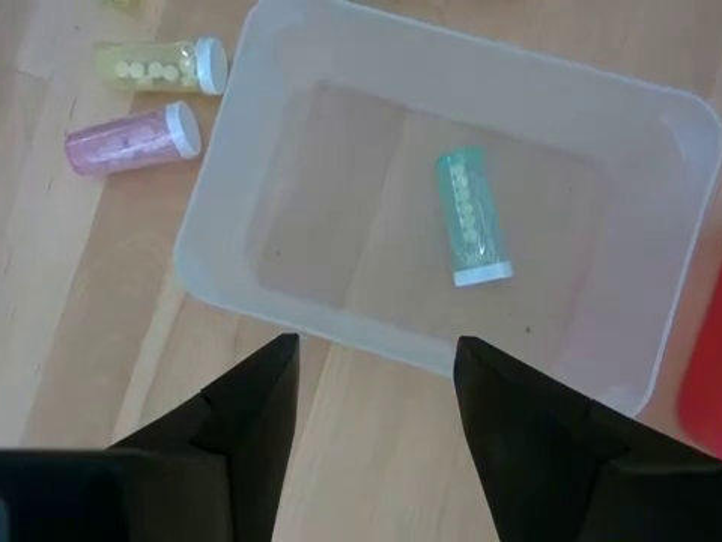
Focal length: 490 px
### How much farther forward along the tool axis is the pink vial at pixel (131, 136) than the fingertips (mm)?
About 152 mm

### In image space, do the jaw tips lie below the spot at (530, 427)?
No

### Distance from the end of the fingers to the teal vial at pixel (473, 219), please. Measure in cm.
About 13.5 cm

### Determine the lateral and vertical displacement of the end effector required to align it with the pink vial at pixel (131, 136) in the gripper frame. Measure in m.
0.111 m to the left, 0.038 m up

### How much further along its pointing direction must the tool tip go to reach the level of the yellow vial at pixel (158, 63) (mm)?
About 171 mm

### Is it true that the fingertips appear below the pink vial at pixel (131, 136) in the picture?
Yes

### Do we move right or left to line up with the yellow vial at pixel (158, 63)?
Left

